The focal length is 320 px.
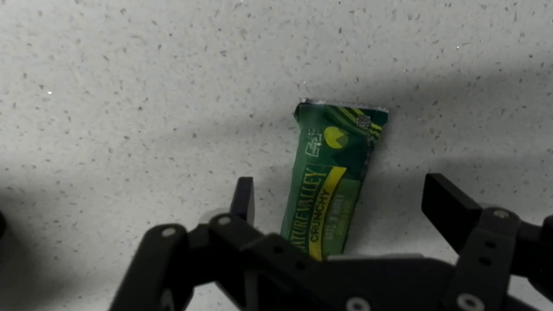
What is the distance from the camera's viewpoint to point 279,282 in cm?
8.2

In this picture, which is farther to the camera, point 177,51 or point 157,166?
point 157,166

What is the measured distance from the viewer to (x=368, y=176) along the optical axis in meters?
0.21

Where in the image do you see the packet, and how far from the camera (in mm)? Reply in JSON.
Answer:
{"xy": [328, 173], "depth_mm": 180}

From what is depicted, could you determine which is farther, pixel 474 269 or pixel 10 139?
pixel 10 139

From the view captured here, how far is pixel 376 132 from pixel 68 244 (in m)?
0.21

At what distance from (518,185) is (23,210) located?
32.9cm

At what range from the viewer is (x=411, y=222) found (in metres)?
0.23

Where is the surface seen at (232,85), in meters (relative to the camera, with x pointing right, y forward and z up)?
(-0.027, 0.180, 0.038)

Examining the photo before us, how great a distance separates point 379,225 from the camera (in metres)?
0.22

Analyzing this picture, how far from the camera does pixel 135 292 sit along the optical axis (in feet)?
0.26

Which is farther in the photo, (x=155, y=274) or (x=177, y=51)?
(x=177, y=51)

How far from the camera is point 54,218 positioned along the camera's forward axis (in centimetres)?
20.1

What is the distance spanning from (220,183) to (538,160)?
21.5 cm

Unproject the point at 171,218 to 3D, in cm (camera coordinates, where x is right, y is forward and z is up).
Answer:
(-7.1, 20.9, -4.4)

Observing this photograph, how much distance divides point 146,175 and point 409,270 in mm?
161

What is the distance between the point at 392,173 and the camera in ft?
0.69

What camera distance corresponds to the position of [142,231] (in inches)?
8.28
